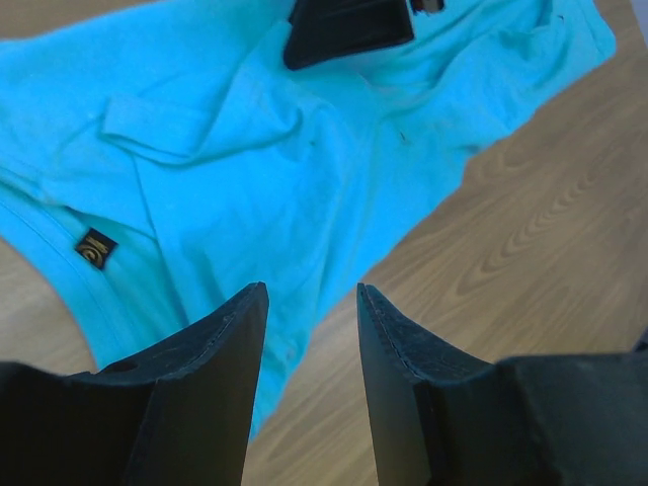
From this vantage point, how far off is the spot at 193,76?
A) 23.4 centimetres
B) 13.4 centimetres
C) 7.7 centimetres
A)
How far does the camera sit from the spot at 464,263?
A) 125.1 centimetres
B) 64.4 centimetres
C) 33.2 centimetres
C)
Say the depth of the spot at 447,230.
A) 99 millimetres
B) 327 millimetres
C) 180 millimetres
B)
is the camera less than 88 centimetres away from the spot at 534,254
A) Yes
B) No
A)
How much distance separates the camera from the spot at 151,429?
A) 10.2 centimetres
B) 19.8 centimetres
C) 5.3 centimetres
C)
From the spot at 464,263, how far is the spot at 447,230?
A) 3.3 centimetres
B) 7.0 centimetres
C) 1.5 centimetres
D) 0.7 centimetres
A)
